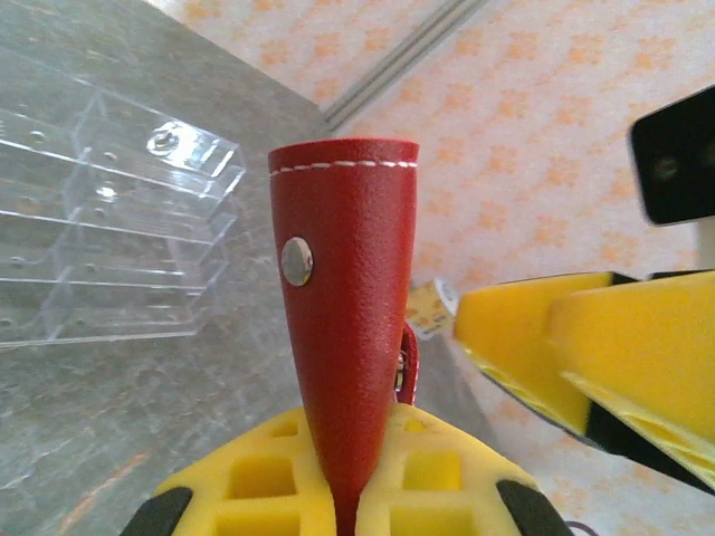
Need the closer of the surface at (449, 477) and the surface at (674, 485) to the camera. The surface at (449, 477).
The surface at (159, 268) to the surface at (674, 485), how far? 0.685 metres.
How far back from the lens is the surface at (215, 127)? 0.500 metres.
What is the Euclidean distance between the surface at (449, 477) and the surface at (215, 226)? 0.277 metres.
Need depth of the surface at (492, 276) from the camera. 0.720 metres.
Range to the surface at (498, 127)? 0.728 metres.
